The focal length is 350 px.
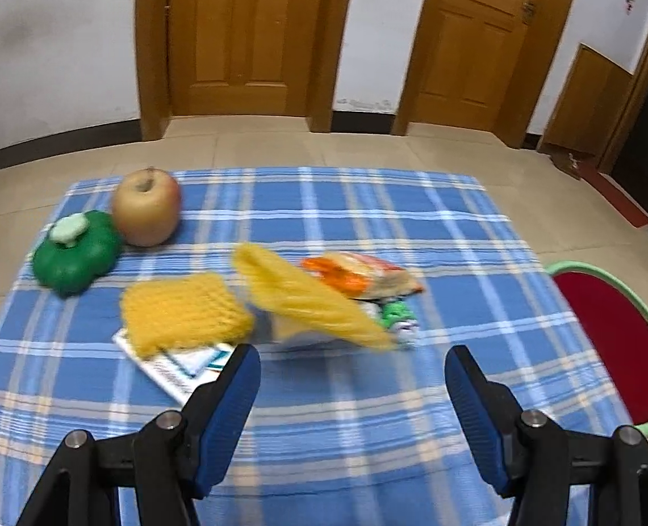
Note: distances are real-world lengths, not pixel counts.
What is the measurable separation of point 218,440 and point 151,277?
8.95 inches

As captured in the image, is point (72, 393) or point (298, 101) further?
point (298, 101)

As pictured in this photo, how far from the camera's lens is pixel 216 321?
8.46 inches

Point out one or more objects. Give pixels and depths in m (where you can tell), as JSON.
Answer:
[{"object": "yellow mesh wrapper", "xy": [304, 302]}, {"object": "apple", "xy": [146, 209], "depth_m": 0.260}, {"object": "flat printed carton", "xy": [179, 370], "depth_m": 0.195}, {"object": "green cap", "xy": [398, 319], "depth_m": 0.244}, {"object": "green toy pepper", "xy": [74, 260], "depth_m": 0.241}, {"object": "orange snack packet", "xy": [367, 274], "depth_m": 0.224}]

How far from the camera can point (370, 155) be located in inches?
63.79

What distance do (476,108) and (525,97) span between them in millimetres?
349

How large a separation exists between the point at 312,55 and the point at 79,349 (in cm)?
181.4

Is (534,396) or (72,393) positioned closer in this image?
(72,393)

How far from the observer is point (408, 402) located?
0.215 meters

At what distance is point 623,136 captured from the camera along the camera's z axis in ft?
6.148

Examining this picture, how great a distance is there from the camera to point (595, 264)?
123.7 cm

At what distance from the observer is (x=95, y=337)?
221 millimetres

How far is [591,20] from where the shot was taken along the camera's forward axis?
1.305 m

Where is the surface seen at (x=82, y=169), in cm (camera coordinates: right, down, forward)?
(-117.9, -43.9, 135.2)

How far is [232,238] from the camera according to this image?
0.311 m

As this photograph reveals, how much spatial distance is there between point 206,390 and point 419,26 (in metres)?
1.833

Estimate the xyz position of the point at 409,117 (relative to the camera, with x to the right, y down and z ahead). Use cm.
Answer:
(46.2, -80.6, 177.3)

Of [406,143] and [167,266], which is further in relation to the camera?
[406,143]
